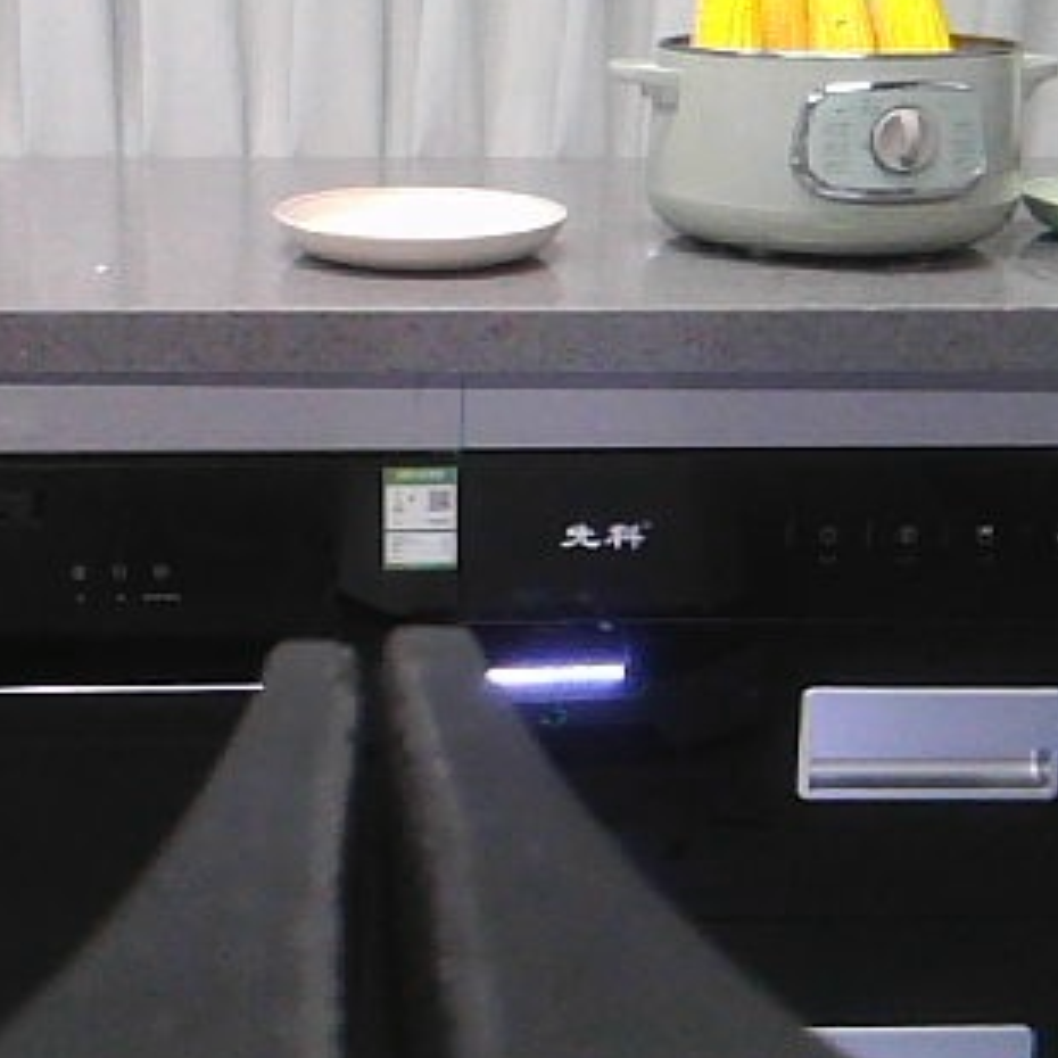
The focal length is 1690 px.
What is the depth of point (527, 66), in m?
1.568
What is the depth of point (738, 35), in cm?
114.4
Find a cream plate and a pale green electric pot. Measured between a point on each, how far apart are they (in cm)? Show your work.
Cream plate: pixel (421, 230), depth ~ 109.2 cm
Pale green electric pot: pixel (837, 151), depth ~ 101.6 cm
Offset in the image plane ~ 25.1 cm
Depth offset = 109.2 - 101.6 = 7.6 cm
Straight-line distance = sqrt(offset in the image plane**2 + depth offset**2) = sqrt(25.1**2 + 7.6**2) = 26.2 cm
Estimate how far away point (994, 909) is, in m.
1.056
